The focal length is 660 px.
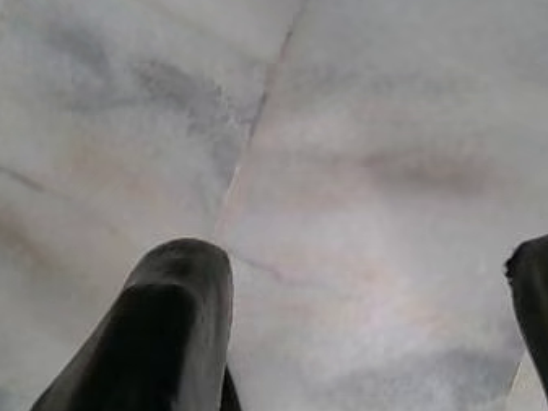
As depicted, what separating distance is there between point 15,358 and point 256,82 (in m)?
0.366

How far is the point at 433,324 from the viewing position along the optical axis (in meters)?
0.642

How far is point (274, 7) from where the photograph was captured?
0.669m

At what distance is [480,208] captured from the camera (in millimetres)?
654

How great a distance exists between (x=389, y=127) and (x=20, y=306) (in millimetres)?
410

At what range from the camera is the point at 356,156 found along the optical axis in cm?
66.0

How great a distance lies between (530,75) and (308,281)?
0.310 m

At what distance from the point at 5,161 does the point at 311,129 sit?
30.7cm

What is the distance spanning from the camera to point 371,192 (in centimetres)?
65.6

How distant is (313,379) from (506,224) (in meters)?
0.248

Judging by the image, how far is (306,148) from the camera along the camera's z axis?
66.1cm

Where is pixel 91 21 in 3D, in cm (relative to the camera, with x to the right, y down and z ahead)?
(-18.2, -18.3, 66.1)

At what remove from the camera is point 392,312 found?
644mm

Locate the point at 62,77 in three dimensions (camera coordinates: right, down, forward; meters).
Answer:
(-0.209, -0.127, 0.655)

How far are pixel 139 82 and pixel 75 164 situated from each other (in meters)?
0.105

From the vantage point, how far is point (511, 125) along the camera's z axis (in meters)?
0.664

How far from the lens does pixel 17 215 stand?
2.149 feet

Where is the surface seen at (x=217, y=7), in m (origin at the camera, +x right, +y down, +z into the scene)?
(-0.057, -0.197, 0.661)
